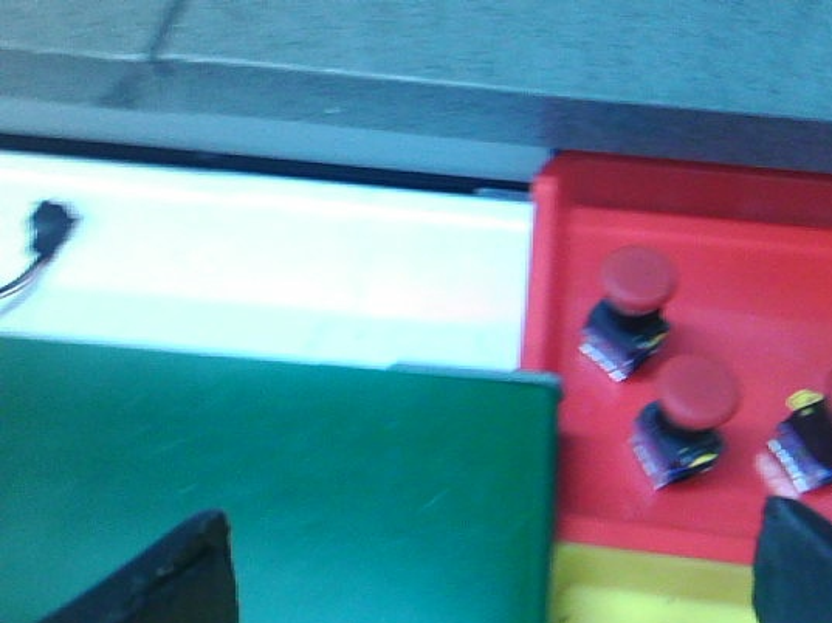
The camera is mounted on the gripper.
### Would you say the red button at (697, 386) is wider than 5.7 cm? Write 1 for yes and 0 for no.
0

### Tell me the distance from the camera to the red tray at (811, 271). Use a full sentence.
The red tray at (811, 271) appears at a camera distance of 47.3 cm.

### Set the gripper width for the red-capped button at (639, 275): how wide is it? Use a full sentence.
The breadth of the red-capped button at (639, 275) is about 3.6 cm.

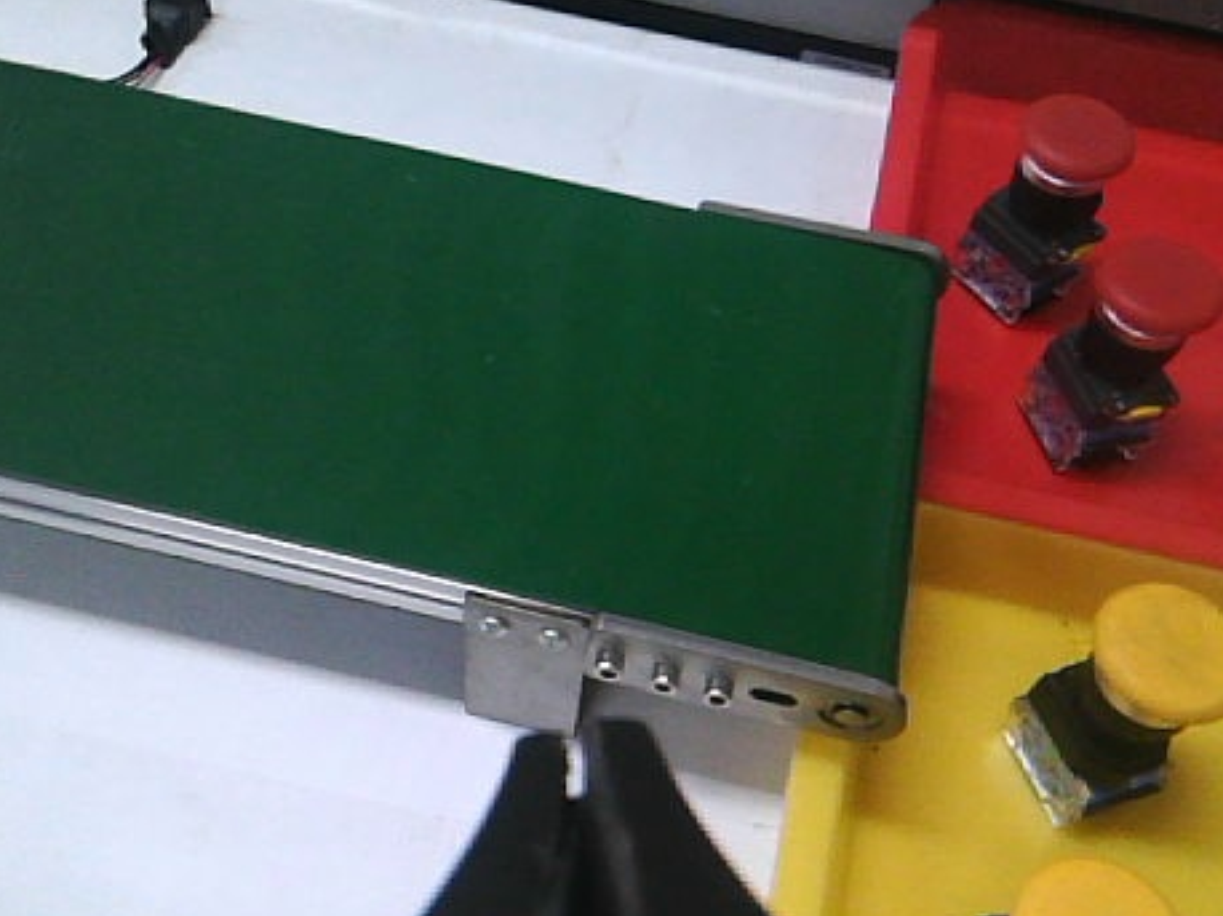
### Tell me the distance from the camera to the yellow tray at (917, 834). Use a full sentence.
The yellow tray at (917, 834) appears at a camera distance of 37.2 cm.

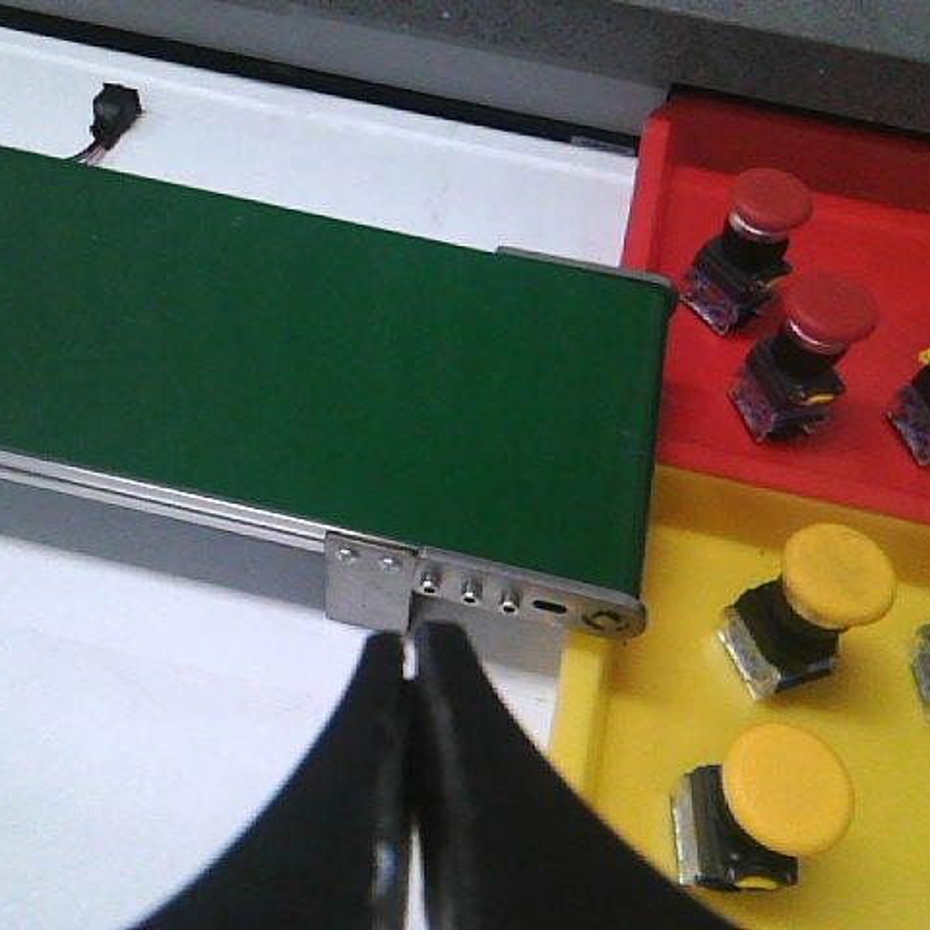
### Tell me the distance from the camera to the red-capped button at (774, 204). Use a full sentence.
The red-capped button at (774, 204) appears at a camera distance of 42.6 cm.

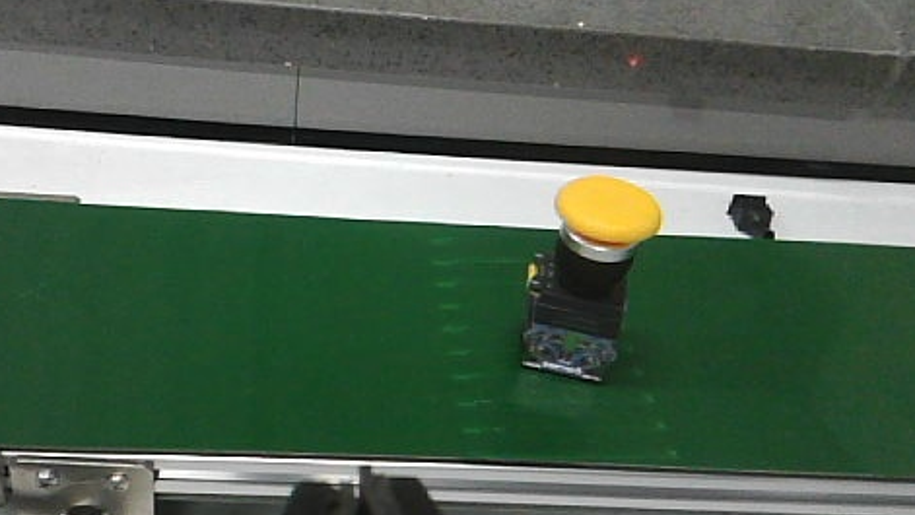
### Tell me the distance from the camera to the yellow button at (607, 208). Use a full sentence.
The yellow button at (607, 208) appears at a camera distance of 34.2 cm.

